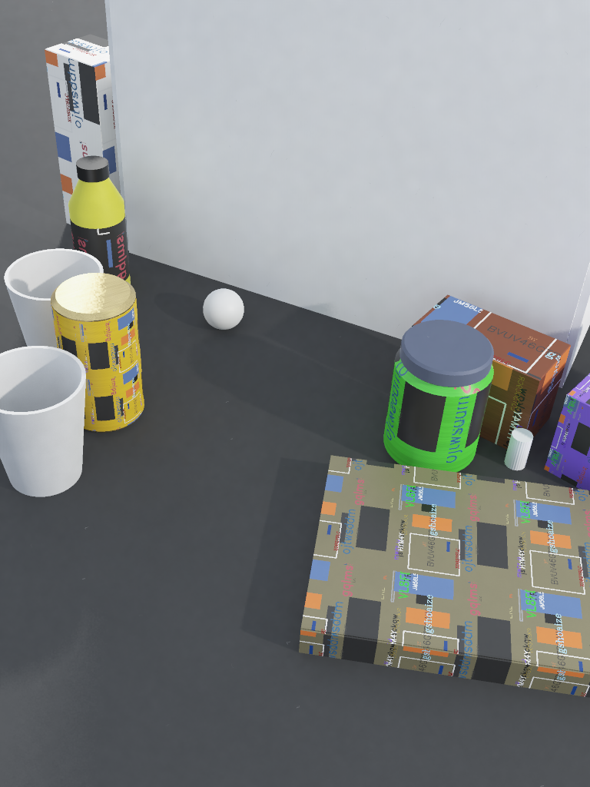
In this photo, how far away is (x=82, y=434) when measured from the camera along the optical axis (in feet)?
2.33

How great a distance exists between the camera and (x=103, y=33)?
1538 mm

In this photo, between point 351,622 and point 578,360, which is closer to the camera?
point 351,622

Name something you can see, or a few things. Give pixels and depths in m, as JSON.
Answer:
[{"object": "can", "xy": [102, 346], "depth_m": 0.715}, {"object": "ball", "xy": [223, 309], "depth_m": 0.871}]

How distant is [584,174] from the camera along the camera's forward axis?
2.385 ft

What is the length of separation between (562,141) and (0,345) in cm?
53.1

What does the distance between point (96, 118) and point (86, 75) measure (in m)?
0.04

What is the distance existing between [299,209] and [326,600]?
401mm

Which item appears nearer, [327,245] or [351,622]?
[351,622]

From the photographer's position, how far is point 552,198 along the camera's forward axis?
750 millimetres

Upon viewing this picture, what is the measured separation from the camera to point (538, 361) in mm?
745

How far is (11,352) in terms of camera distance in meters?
0.70

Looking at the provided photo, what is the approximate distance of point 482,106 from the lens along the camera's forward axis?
0.73 metres

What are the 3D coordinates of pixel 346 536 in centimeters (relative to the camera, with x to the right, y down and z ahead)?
(3.7, 10.4, 66.5)

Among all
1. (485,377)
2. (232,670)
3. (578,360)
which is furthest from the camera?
(578,360)

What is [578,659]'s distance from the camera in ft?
1.95

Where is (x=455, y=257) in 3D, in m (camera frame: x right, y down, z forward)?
(0.144, -0.122, 0.821)

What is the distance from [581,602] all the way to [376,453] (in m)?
0.21
